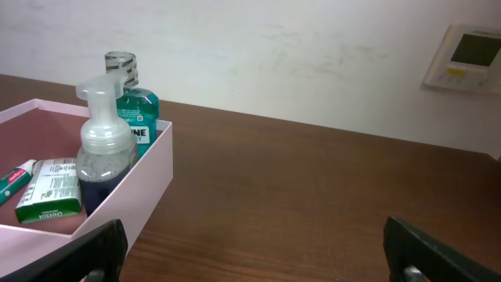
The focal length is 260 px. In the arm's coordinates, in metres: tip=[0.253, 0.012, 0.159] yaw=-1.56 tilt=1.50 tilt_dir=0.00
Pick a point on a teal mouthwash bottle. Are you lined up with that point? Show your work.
Teal mouthwash bottle: at (138, 108)
Spot straight below the gripper: below the picture
Gap right in the picture ≈ -0.123 m
Gap up in the picture ≈ 0.205 m
Picture right, in the arm's axes = (cos(yaw), sin(yaw)) = (cos(-1.56), sin(-1.56)) = (0.011, -1.000)
Picture up, in the arm's axes = (-sin(yaw), cos(yaw)) = (1.000, 0.011)
Move = gap right · picture right + gap up · picture up = -0.123 · (0.011, -1.000) + 0.205 · (1.000, 0.011) = (0.204, 0.125) m
Goal = tip + move = (0.253, 0.012) + (0.204, 0.125) = (0.457, 0.137) m
Length of the move = √(0.204² + 0.125²) = 0.239 m
Lined up (within 0.02 m)? 0.239 ≥ 0.02, so no
